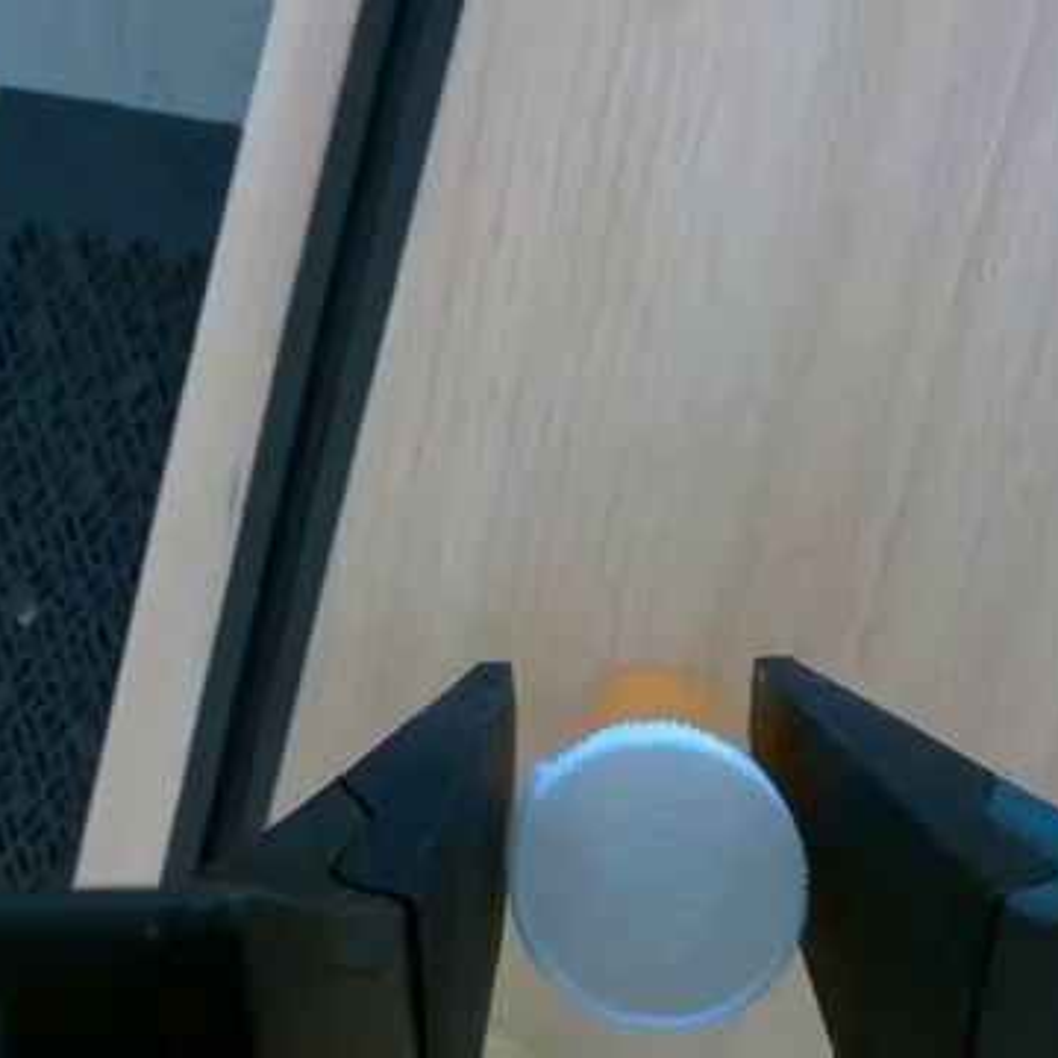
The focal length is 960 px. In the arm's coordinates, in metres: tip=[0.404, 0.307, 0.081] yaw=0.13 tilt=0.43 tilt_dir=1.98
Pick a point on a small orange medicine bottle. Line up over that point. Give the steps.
Small orange medicine bottle: at (659, 871)
Going straight down, the gripper lands at: (632, 704)
Offset right in the picture ≈ 0.004 m
Offset up in the picture ≈ -0.010 m
Picture right, in the arm's axes = (cos(yaw), sin(yaw)) = (cos(0.13), sin(0.13)) = (0.992, 0.130)
Picture up, in the arm's axes = (-sin(yaw), cos(yaw)) = (-0.130, 0.992)
Move = offset right × picture right + offset up × picture up = 0.004 × (0.992, 0.130) + (-0.010) × (-0.130, 0.992) = (0.005, -0.009) m
Target = tip + move = (0.404, 0.307) + (0.005, -0.009) = (0.409, 0.298) m
Distance to move = √(0.005² + (-0.009)²) = 0.010 m
Lined up before the move (within 0.02 m)? 0.010 < 0.02, so yes
